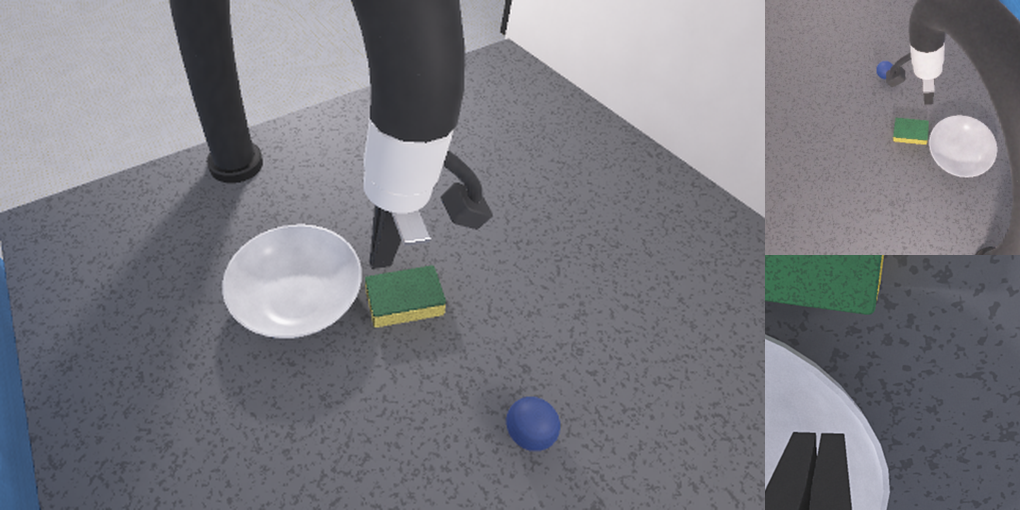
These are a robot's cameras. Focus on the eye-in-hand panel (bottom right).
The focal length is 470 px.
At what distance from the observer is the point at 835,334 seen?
234mm

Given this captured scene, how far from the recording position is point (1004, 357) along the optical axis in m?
0.236

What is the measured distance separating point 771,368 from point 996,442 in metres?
0.129

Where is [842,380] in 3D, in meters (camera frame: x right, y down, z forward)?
(-0.026, -0.001, 0.249)

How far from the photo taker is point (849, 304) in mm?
188

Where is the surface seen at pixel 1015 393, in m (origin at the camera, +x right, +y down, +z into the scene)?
(0.063, 0.006, 0.248)

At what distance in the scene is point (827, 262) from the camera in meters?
0.179

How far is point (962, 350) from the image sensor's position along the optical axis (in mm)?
235

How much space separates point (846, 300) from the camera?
187 millimetres

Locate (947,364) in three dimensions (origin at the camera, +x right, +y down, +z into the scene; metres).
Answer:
(0.027, -0.009, 0.240)

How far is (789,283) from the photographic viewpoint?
185 mm

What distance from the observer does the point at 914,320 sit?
0.745 feet

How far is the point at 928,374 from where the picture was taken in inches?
9.61
